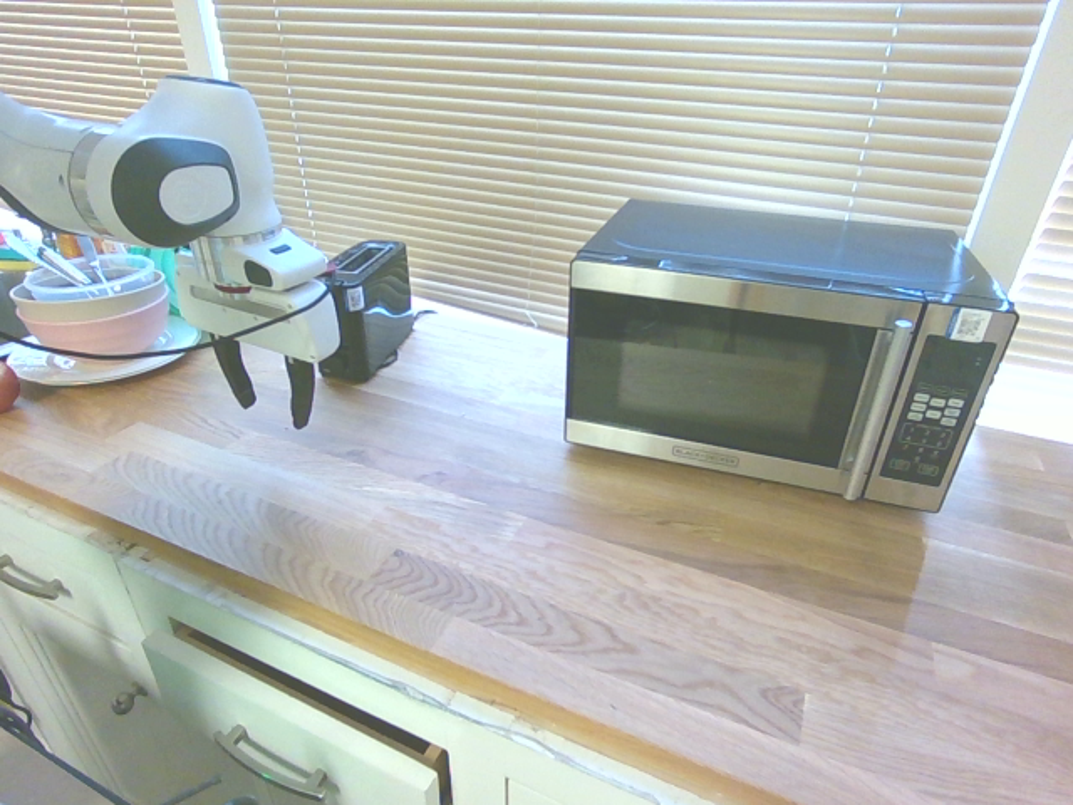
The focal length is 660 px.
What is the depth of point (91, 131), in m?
0.515
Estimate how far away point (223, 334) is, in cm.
71.6
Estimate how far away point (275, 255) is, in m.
0.620
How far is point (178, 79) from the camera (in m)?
0.546
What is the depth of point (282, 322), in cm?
65.2
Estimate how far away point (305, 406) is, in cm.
72.3
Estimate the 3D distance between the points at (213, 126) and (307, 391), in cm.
27.2
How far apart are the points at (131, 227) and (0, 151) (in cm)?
11.6
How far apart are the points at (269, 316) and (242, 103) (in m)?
0.193
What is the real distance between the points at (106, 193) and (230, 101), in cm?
13.4
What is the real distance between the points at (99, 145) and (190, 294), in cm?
21.6
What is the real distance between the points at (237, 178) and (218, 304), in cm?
16.6
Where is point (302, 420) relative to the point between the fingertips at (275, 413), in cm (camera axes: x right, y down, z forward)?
4.1, 0.7, -2.8
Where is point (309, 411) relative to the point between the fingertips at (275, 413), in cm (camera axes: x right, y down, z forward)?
4.6, -0.2, -2.4
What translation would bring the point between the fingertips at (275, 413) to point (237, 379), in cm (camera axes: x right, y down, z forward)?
-3.9, -3.8, -1.1
